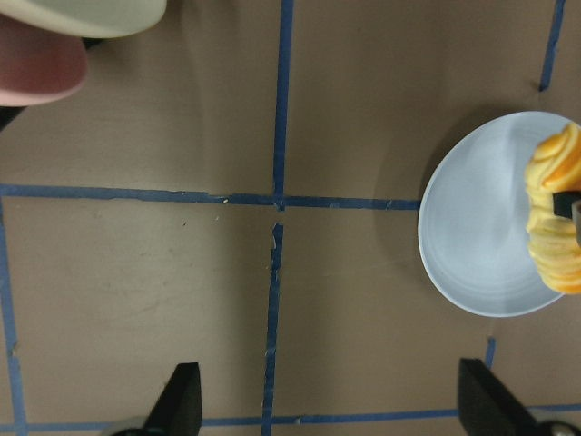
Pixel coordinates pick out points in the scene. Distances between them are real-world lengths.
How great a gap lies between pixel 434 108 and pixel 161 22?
9.67 inches

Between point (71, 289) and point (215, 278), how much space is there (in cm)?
12.9

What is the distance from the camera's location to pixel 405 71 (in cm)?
37.2

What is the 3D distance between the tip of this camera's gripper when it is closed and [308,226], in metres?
0.241

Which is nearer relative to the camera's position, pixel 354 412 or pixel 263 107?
pixel 263 107

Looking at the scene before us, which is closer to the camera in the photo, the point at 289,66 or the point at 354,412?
the point at 289,66

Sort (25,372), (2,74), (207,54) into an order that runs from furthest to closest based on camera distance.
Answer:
(25,372) > (207,54) > (2,74)

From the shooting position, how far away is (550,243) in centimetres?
31.7

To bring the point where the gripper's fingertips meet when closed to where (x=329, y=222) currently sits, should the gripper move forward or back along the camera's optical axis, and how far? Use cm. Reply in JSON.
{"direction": "forward", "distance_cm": 23.7}

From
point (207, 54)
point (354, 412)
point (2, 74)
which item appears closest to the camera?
point (2, 74)

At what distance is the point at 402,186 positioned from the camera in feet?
1.306

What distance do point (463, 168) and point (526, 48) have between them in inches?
4.76

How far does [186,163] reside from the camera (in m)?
0.367

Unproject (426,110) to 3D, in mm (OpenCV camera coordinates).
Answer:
(121, -99, 383)

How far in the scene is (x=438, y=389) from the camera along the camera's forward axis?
461mm

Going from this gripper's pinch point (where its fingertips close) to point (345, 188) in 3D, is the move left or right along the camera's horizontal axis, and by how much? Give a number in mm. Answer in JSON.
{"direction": "right", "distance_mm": 36}

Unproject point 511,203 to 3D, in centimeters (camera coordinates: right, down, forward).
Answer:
(21.5, -1.6, 41.3)

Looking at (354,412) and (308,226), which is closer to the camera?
(308,226)

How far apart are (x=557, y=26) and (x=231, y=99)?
0.302m

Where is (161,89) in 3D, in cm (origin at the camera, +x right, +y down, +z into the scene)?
(-10.9, -10.8, 34.9)

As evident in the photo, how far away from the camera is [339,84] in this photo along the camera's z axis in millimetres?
367

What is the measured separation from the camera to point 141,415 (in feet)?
1.385

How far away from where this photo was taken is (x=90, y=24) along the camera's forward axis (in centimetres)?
22.2

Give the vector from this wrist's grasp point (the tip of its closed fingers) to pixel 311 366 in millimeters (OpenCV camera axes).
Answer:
(7, 94, 273)

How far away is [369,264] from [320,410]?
0.552 ft

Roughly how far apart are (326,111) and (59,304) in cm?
29.8

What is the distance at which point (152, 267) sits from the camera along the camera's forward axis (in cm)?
38.6
